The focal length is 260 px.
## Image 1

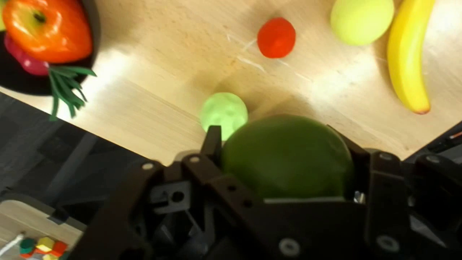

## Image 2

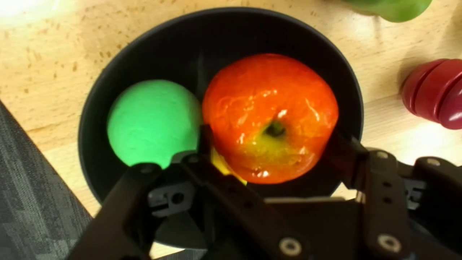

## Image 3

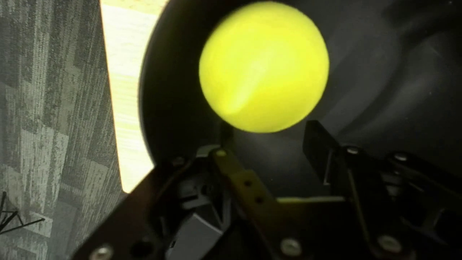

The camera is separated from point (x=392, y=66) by 142 mm.
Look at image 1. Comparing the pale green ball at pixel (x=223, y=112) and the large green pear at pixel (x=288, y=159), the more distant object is the pale green ball.
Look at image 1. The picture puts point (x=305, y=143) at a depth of 122 mm.
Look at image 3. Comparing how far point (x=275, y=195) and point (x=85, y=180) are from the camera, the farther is point (x=85, y=180).
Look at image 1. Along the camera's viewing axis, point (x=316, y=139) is 125 mm out.
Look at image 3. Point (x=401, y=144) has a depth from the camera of 159 mm.
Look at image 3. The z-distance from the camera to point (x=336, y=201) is 95 mm.
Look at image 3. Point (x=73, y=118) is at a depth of 1322 mm.
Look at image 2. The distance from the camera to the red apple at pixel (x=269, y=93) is 136 mm.
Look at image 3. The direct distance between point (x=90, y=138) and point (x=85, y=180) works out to 349 mm.
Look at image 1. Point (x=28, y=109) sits 1414 mm from the camera.
